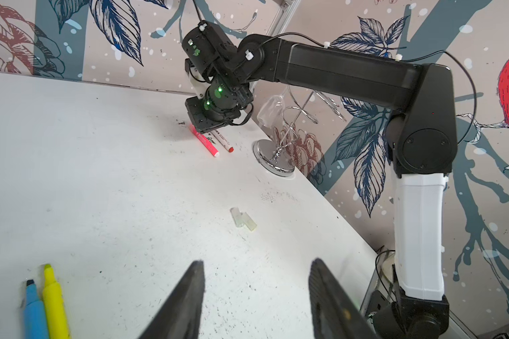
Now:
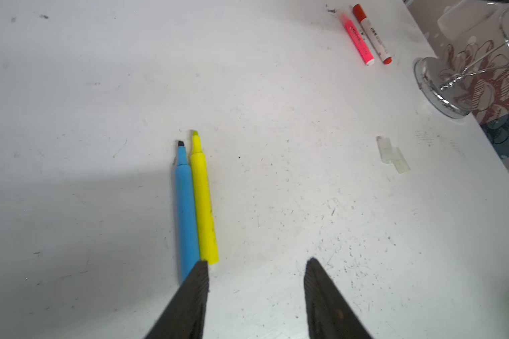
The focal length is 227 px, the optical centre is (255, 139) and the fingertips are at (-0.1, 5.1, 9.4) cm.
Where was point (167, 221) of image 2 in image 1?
out of view
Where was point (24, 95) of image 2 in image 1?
out of view
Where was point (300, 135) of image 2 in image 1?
[162, 230]
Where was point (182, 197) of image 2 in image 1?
[33, 335]
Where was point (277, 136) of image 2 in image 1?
[139, 239]
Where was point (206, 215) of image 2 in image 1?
out of view
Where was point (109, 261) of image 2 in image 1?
out of view
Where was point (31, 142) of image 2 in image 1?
out of view
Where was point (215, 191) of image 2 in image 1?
[74, 314]
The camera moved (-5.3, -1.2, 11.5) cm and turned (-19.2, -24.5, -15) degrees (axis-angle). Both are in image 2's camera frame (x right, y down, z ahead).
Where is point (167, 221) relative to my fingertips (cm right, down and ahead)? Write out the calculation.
In image 1: out of view, so can't triangulate
Depth ≈ 19.8 cm
Right of the camera ≈ -7.7 cm
Down from the camera ≈ 6.7 cm
From the fingertips = (right, down, depth) − fingertips = (-7.7, 6.7, 19.8) − (-0.1, 5.1, 9.4) = (-7.6, 1.6, 10.4) cm
Between the fingers? no
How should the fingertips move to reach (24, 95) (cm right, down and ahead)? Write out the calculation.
In image 1: out of view, so can't triangulate
Depth ≈ 19.6 cm
Right of the camera ≈ -20.1 cm
Down from the camera ≈ -3.6 cm
From the fingertips = (right, down, depth) − fingertips = (-20.1, -3.6, 19.6) − (-0.1, 5.1, 9.4) = (-20.0, -8.7, 10.2) cm
Between the fingers? no
